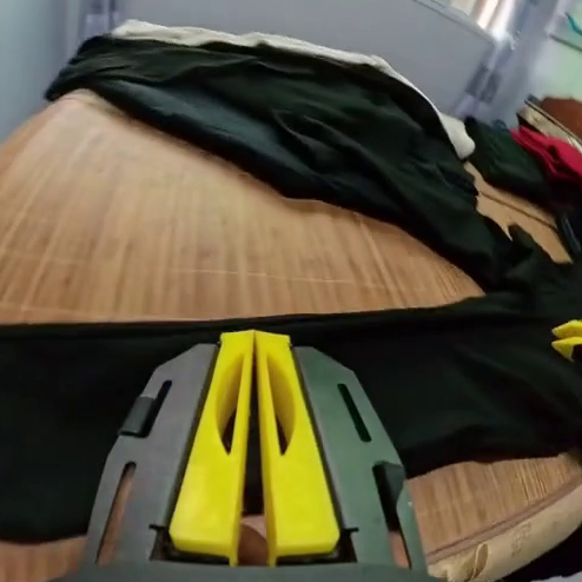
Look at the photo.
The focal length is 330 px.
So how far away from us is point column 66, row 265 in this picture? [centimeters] 40.5 centimeters
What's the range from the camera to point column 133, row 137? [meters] 0.704 meters
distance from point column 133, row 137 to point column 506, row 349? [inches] 35.6 inches
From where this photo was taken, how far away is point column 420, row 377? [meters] 0.438 meters
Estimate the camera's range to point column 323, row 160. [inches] 27.7 inches
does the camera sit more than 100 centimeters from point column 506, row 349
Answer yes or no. No
